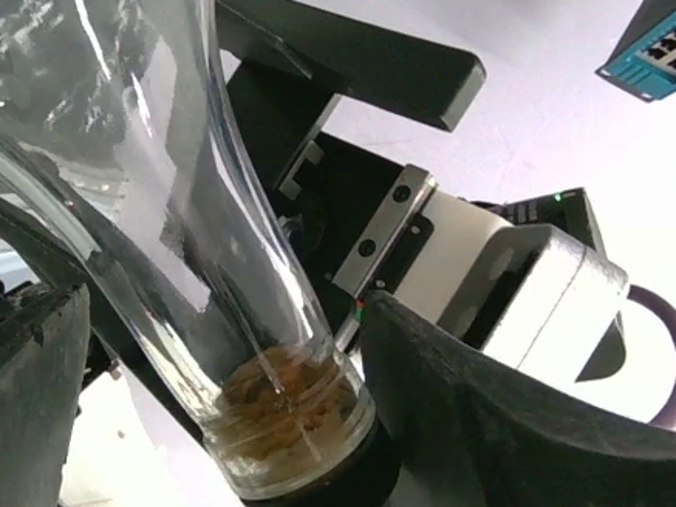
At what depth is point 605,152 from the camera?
0.63 metres

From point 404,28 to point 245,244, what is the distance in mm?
546

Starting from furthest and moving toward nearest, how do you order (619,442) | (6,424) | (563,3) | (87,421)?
(563,3)
(87,421)
(6,424)
(619,442)

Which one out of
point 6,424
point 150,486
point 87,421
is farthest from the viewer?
point 150,486

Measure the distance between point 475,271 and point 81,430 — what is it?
0.27 metres

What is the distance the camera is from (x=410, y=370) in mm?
112

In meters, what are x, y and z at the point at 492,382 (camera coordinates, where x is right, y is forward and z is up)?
(0.020, 0.095, -0.017)

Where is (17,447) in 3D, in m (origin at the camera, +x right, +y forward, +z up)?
(-0.049, 0.097, -0.030)

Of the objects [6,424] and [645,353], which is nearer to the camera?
[6,424]

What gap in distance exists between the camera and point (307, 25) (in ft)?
0.67

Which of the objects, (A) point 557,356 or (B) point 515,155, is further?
(B) point 515,155

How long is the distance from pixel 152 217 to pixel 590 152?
0.58 metres

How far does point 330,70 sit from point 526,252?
0.08 meters

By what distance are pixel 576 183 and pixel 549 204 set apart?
15.52 inches

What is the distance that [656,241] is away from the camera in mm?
639

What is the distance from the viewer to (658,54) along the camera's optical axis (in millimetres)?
442

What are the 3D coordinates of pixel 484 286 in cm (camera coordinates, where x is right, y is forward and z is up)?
(3.9, 19.0, -0.9)

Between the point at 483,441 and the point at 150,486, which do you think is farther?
the point at 150,486

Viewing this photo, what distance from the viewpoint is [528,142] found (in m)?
0.63

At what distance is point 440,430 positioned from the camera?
0.318ft

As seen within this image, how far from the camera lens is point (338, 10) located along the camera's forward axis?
2.045ft

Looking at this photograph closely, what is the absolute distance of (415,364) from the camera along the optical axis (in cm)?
10.9

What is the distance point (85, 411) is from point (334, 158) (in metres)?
0.23
